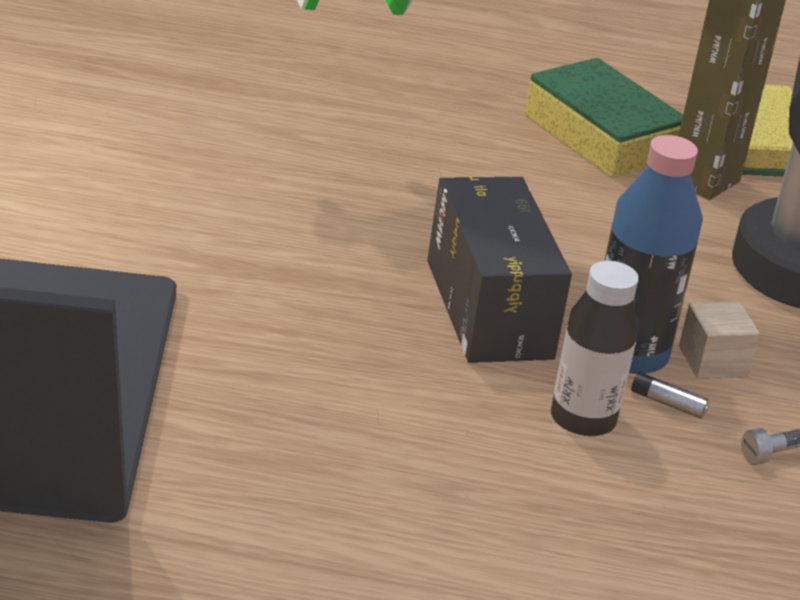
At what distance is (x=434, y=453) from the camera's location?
117.5 cm

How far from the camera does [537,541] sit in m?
1.118

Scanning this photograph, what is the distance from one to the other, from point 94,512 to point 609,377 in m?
0.331

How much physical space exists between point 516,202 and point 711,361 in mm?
171

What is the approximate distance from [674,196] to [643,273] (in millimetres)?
56

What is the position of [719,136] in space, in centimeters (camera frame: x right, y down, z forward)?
(24.4, -12.5, 144.3)

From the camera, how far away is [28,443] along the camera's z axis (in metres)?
1.015

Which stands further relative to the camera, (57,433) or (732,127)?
(732,127)

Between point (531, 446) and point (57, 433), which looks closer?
point (57, 433)

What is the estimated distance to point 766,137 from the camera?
151.3cm

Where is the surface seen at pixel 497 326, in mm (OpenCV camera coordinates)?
(64, 17, 1245)

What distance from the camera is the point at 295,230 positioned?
136.9cm

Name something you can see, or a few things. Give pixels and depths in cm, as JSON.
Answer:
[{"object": "bottle", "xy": [597, 352], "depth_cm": 117.1}, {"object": "sponge", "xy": [600, 114], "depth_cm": 148.8}]

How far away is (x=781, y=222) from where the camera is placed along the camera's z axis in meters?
1.365

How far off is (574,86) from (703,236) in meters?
0.180

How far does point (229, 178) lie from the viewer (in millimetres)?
1418

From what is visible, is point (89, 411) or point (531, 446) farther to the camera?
point (531, 446)

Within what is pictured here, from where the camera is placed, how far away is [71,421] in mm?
991
